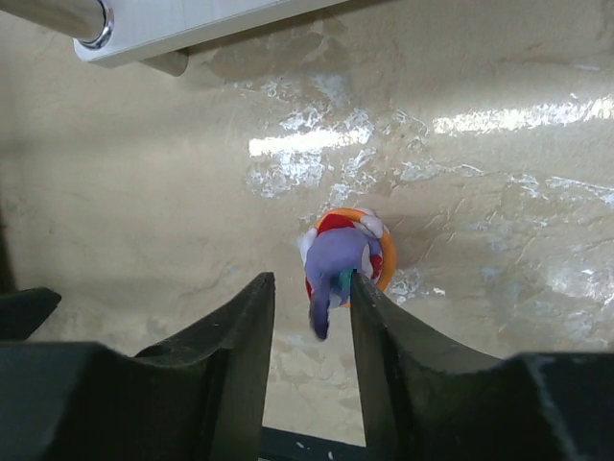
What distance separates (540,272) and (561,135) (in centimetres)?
7.1

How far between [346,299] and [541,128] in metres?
0.134

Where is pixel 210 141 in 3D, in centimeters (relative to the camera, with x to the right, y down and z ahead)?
(-7.5, -6.8, 27.0)

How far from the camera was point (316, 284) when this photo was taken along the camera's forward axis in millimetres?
156

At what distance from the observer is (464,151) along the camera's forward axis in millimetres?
207

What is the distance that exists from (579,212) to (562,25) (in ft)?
0.303

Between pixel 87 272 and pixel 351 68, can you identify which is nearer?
pixel 351 68

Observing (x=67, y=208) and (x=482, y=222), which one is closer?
(x=482, y=222)

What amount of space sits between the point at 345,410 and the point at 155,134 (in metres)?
0.245

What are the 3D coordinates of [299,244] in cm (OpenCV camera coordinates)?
(-1.0, 0.5, 25.4)

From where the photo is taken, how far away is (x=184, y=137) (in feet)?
0.912

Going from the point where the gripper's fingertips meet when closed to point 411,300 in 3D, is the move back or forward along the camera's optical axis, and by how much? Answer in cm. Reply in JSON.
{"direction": "forward", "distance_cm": 8.0}

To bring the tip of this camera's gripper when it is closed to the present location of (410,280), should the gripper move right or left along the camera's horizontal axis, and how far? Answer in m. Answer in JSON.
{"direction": "right", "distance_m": 0.059}

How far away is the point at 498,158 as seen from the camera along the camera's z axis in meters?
0.201

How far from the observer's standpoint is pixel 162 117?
283 millimetres

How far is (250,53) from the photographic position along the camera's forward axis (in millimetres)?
248

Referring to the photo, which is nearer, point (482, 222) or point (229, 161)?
point (482, 222)

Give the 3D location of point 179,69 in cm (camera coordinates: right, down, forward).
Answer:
(-9.6, -11.9, 26.7)

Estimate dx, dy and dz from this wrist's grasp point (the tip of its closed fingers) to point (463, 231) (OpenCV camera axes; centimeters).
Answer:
(8.6, -2.0, 6.3)

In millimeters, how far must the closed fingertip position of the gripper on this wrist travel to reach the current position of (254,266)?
127

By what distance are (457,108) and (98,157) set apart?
11.12 inches

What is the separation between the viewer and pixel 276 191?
255mm

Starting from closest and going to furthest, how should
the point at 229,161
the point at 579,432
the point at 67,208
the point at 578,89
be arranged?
the point at 579,432
the point at 578,89
the point at 229,161
the point at 67,208

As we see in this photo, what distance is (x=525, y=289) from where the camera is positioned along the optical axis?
0.205 m

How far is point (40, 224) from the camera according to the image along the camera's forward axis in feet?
1.165

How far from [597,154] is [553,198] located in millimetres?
28

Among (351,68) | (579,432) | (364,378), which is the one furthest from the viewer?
(351,68)
